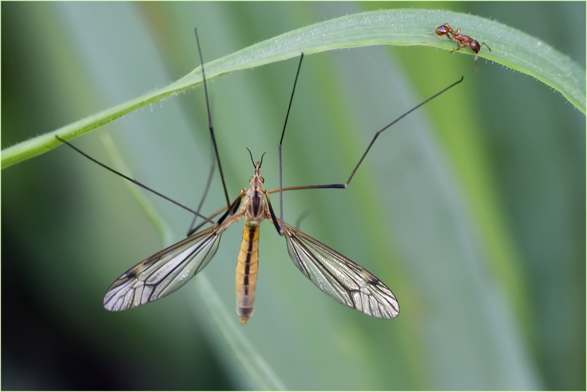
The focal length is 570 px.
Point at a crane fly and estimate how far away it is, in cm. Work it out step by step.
Position in the image: (252, 214)
Edges: (108, 288), (378, 279)
Span in pixels = √((378 − 108)² + (288 − 279)²) = 270 px
True span ≈ 3.5 cm
Depth = focal length × true span / span in pixels = 570 × 3.5 / 270 = 7.4 cm
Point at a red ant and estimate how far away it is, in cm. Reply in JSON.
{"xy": [460, 40], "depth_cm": 6.1}
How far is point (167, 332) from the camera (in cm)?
9.9
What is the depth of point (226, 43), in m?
0.08
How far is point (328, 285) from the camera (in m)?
0.07
